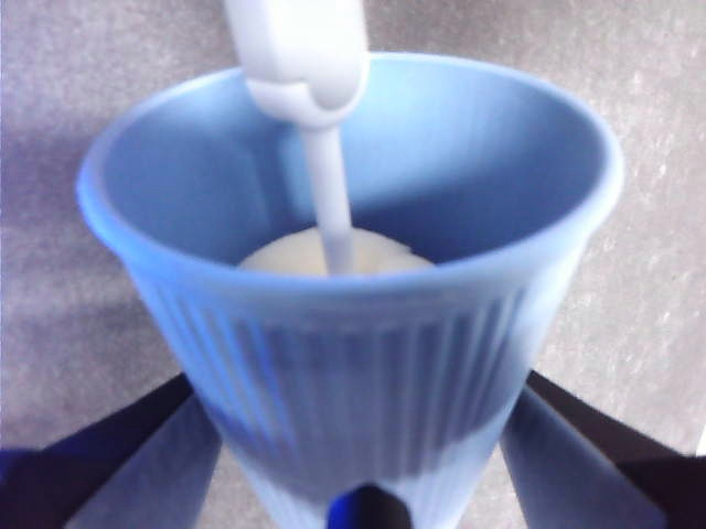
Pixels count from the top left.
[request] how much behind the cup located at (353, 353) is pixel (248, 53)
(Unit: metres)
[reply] 0.041 m
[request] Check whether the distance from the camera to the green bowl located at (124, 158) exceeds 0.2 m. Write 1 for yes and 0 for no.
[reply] The camera can't see the green bowl from here.
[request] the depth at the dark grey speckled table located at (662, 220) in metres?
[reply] 0.368 m
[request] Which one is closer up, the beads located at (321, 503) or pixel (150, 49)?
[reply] I can't see the beads here.
